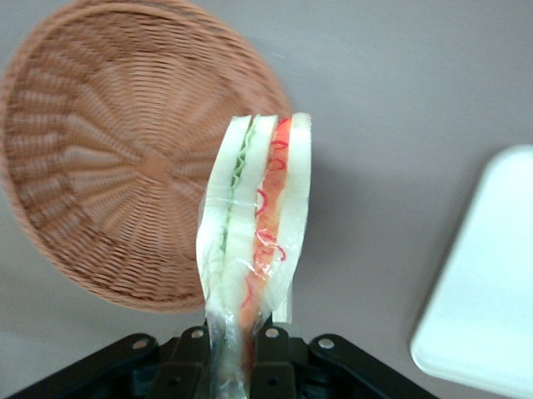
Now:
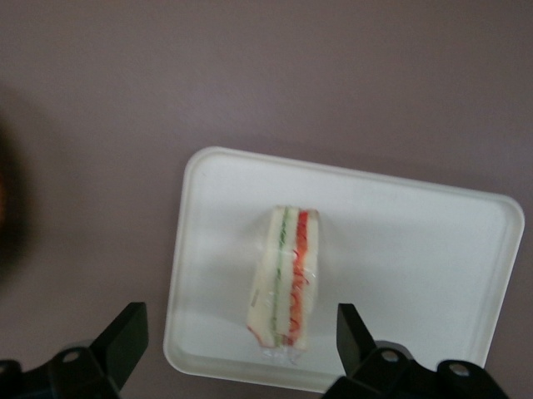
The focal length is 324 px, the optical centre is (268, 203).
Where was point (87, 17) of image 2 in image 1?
out of view
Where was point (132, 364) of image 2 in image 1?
on the gripper
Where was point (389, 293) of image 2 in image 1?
out of view
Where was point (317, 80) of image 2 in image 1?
out of view
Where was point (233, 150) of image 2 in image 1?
out of view
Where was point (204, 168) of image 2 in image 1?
[503, 167]
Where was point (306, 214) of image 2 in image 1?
out of view
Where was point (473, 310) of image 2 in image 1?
out of view
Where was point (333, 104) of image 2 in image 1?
out of view
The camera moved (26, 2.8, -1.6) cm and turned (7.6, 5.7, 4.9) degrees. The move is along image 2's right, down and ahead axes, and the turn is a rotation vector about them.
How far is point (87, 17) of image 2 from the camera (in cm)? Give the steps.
Match in image 1: out of view, so can't triangulate
Depth ≈ 33.0 cm
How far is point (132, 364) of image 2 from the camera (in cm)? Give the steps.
Match in image 1: it moves with the camera, so can't triangulate
Depth ≈ 13.3 cm
